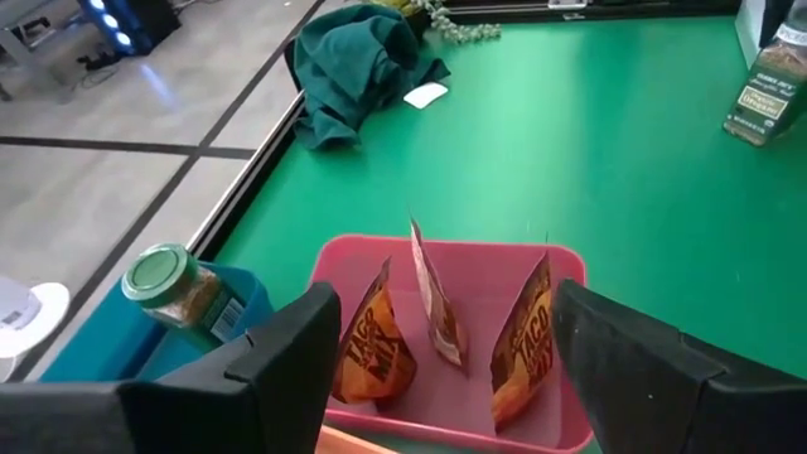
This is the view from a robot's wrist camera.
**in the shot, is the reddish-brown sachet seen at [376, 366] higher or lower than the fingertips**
Lower

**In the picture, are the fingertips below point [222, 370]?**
No

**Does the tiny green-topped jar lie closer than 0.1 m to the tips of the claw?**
No

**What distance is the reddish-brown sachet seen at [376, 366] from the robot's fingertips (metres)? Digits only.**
0.171

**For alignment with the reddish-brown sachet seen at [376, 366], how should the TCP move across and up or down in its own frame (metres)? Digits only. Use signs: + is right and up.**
(-0.030, -0.117)

